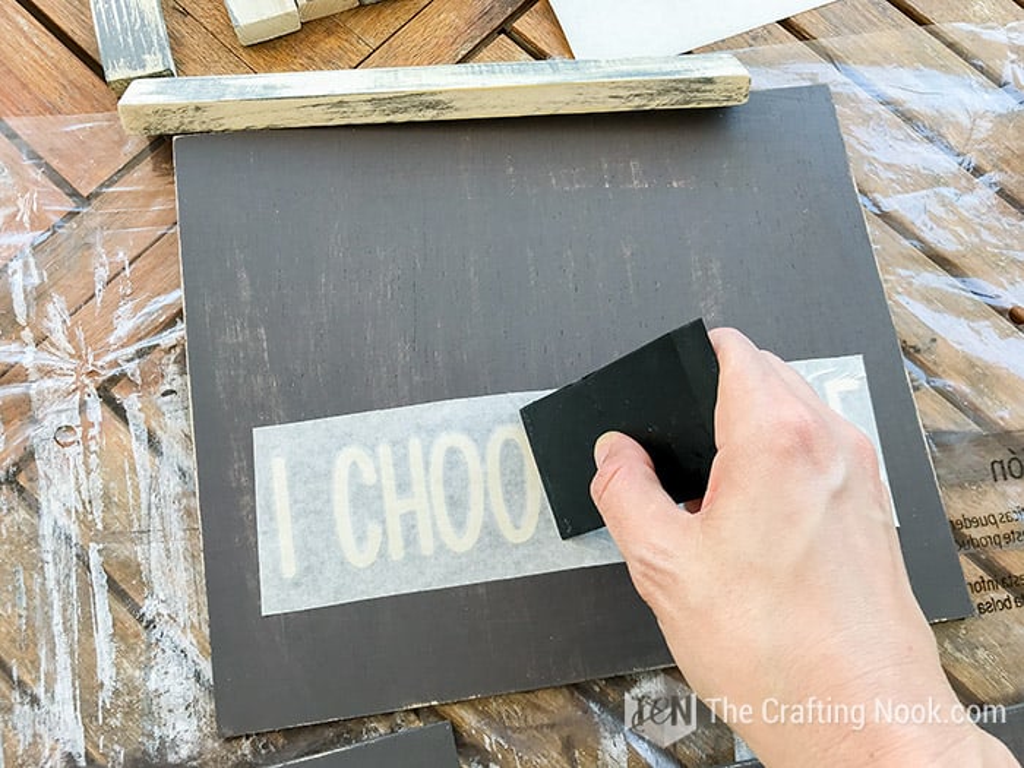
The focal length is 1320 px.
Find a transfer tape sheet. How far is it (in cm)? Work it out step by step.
Position in the image: (433, 496)
Edge pixels: (258, 531), (868, 408)
Size in pixels = √((868 - 258)² + (531 - 408)²) = 622 px
Physical size ≈ 24.8 cm
Distance = focal length · physical size / size in pixels = 1320 · 24.8 / 622 = 52.6 cm
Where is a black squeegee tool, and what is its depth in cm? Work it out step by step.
Position in the image: (635, 410)
Edge pixels: (543, 482), (717, 363)
Size in pixels = √((717 - 543)² + (482 - 363)²) = 211 px
Physical size ≈ 7.4 cm
Distance = focal length · physical size / size in pixels = 1320 · 7.4 / 211 = 46.3 cm
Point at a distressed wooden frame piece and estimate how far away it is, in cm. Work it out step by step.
Position in the image: (430, 94)
Edge pixels: (119, 107), (746, 81)
Size in pixels = √((746 - 119)² + (107 - 81)²) = 628 px
Physical size ≈ 26.1 cm
Distance = focal length · physical size / size in pixels = 1320 · 26.1 / 628 = 54.9 cm
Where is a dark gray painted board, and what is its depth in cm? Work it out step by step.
Position in the image: (503, 316)
Edge pixels: (199, 486), (855, 193)
Size in pixels = √((855 - 199)² + (486 - 193)²) = 718 px
Physical size ≈ 29.8 cm
Distance = focal length · physical size / size in pixels = 1320 · 29.8 / 718 = 54.8 cm
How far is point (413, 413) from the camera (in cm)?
53.4
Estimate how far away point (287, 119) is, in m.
0.547
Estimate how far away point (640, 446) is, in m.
0.470
